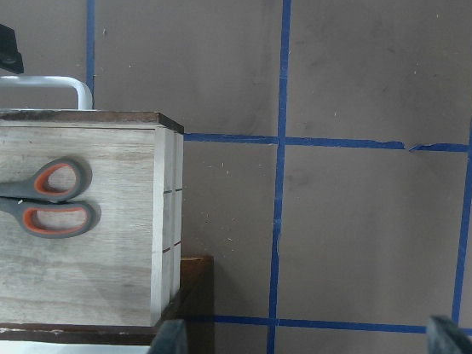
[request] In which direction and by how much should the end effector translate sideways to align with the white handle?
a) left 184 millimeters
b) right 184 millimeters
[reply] a
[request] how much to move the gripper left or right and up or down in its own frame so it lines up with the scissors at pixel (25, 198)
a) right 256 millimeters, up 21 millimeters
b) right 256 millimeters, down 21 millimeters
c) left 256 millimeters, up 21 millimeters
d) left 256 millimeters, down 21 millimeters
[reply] c
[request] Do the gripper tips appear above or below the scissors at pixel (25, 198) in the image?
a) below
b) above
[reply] a
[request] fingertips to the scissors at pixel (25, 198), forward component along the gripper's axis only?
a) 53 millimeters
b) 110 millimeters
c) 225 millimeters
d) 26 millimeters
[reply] c
